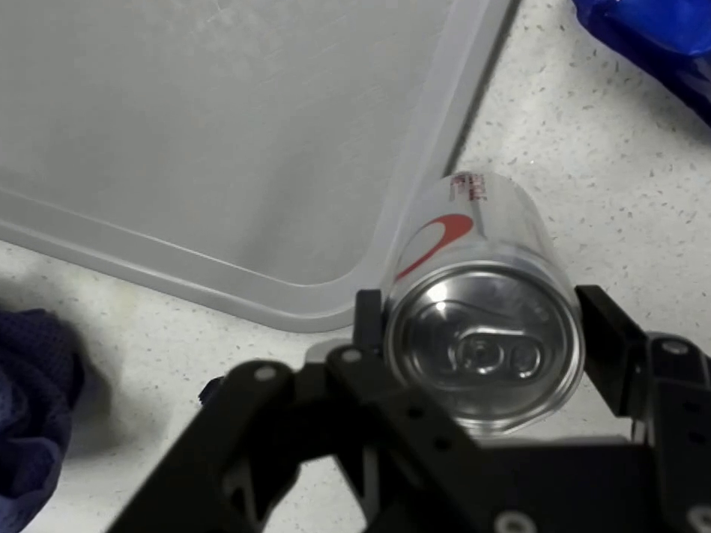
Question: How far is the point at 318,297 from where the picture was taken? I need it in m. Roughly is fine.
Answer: ~0.29 m.

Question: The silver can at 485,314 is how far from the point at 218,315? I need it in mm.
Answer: ~198 mm.

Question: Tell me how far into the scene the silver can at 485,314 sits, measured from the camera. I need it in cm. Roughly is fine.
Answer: ~15 cm.

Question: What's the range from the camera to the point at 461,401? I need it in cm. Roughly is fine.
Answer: ~16 cm.

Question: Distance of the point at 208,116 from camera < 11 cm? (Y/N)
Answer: N.

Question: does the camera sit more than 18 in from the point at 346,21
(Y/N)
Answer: N.

